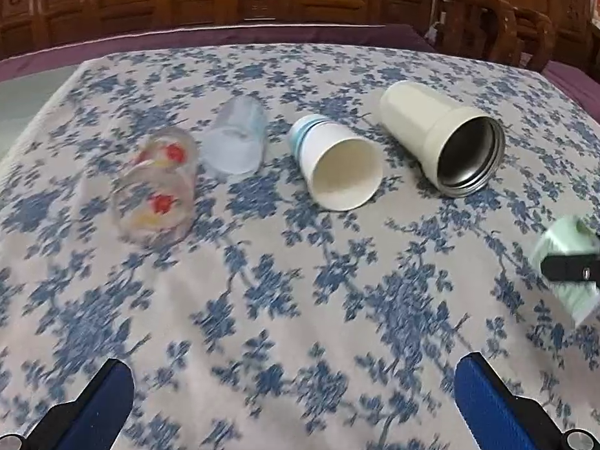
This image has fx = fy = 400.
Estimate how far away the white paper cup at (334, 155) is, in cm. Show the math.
Actual size ~ 6.5 cm
Edges: (312, 196), (350, 129)
Apparent size = sqrt((350 - 312)**2 + (196 - 129)**2) = 77 px
Depth = focal length * actual size / apparent size = 400 * 6.5 / 77 = 33.8 cm
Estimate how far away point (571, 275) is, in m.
0.19
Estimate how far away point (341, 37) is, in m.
1.09
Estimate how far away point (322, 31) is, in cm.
111.4
